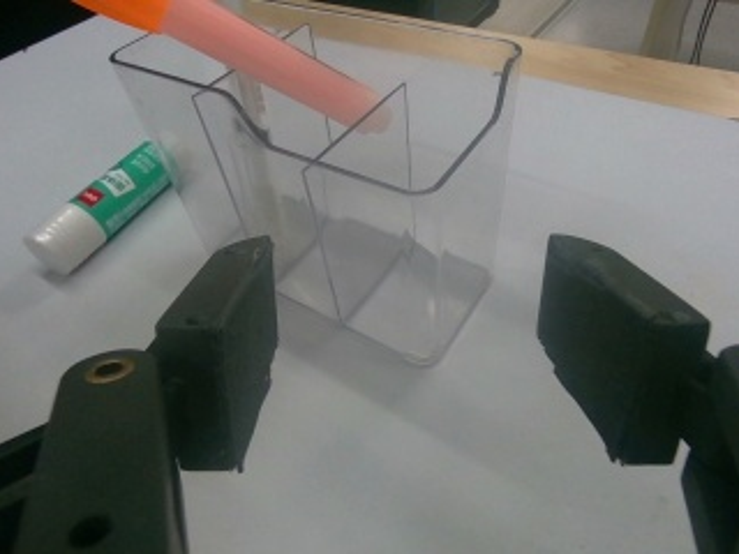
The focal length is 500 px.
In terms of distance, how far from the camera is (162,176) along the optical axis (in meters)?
0.278

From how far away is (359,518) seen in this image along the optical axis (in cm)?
16.1

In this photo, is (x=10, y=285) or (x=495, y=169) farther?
(x=10, y=285)

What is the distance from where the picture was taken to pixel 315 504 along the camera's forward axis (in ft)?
0.543

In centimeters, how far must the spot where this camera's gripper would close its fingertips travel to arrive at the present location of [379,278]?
5.6

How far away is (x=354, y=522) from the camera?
6.33 inches

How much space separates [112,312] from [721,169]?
0.309 m

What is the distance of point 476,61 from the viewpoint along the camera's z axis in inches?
6.32

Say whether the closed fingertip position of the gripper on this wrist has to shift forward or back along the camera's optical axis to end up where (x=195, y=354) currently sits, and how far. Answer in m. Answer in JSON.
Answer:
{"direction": "back", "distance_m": 0.048}

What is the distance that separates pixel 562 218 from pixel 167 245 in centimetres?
19.8

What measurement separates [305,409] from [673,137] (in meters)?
0.247

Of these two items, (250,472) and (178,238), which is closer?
(250,472)

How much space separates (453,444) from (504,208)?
0.416 feet

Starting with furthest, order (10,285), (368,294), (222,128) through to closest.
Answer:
1. (10,285)
2. (368,294)
3. (222,128)

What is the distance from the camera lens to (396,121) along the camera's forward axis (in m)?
0.184

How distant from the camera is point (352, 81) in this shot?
0.194 m

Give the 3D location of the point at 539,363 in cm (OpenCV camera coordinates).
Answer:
(6.5, 3.3, 19.2)

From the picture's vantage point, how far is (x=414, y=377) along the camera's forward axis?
19.4 centimetres

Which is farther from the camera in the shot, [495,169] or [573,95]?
[573,95]

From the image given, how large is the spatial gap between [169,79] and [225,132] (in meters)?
0.024

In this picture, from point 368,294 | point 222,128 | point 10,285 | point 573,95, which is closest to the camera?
point 222,128

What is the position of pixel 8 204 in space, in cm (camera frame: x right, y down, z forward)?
(-21.3, -4.3, 29.6)

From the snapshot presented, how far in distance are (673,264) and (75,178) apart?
0.329 metres

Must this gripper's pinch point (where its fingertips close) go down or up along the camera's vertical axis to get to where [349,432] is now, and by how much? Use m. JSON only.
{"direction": "down", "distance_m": 0.050}

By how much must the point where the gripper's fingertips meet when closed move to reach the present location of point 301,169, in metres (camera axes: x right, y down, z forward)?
(-0.030, -0.038, 0.037)

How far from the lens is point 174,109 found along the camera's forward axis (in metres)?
0.169

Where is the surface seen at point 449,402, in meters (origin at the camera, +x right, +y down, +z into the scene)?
(0.030, 0.047, 0.185)
